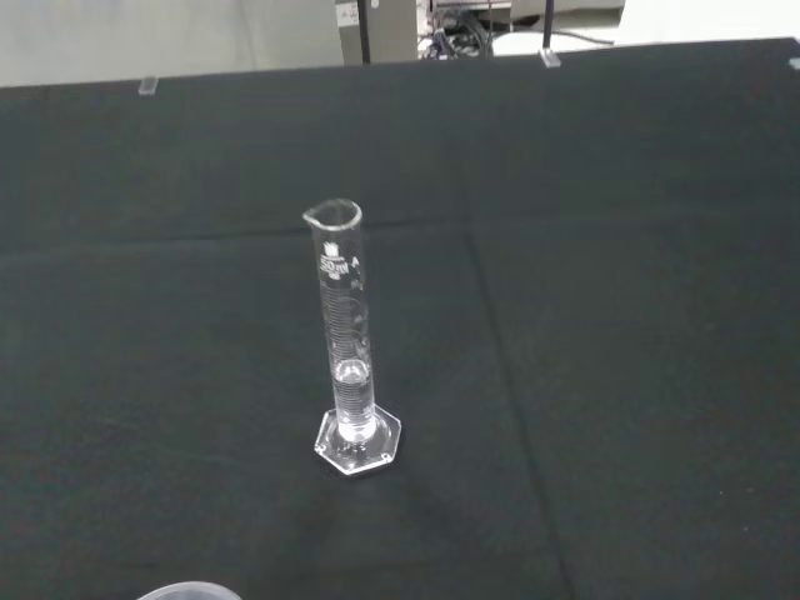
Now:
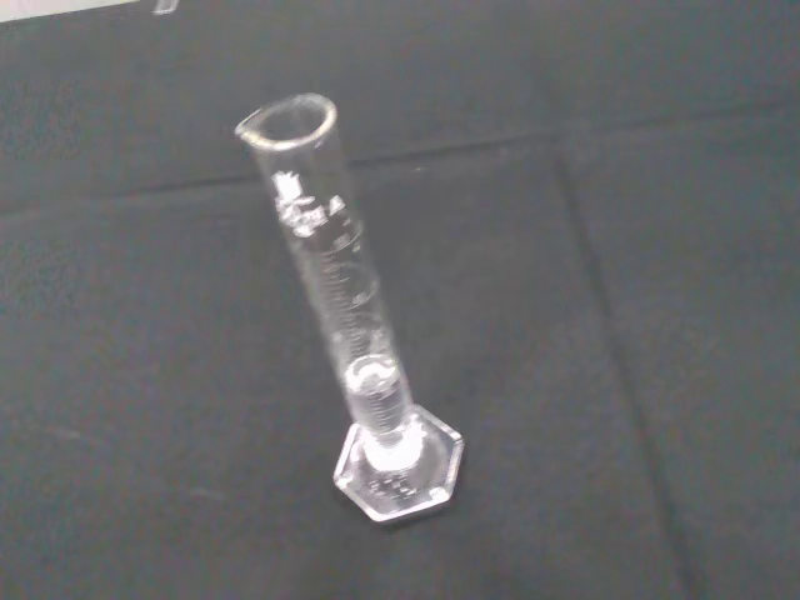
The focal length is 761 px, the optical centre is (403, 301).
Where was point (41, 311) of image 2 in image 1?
[71, 327]
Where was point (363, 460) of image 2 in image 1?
[335, 434]
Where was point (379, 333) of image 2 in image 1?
[361, 344]
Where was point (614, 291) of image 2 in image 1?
[503, 329]
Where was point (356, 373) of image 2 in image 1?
[342, 370]
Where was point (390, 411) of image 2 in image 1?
[362, 397]
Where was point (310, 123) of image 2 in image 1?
[348, 216]
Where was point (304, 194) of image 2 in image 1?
[338, 255]
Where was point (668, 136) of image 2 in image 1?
[542, 223]
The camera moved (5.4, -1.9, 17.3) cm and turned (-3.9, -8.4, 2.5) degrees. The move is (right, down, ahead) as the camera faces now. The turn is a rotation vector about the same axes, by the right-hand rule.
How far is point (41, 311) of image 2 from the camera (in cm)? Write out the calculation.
Match in image 1: (71, 327)
Lens distortion: small
Without the rotation = (71, 327) rotated by (3.9, 8.4, -2.5) degrees = (197, 286)
Parallax in x = 197 - 41 = 156 px
Pixels from centre = 197 - 403 = -206 px
Depth = (focal length · move right - pixels from centre · move ahead) / parallax = (761 · 5.4 - (-206) · 17.3) / 156 = (4109.4 - (-3563.8)) / 156 = 7673.2 / 156 = 49.2 cm
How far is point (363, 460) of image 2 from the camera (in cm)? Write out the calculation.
Match in image 1: (335, 434)
Lens distortion: small
Without the rotation = (335, 434) rotated by (3.9, 8.4, -2.5) degrees = (452, 381)
Parallax in x = 452 - 363 = 89 px
Pixels from centre = 452 - 403 = 49 px
Depth = (focal length · move right - pixels from centre · move ahead) / parallax = (761 · 5.4 - 49 · 17.3) / 89 = (4109.4 - 847.7) / 89 = 3261.7 / 89 = 36.6 cm
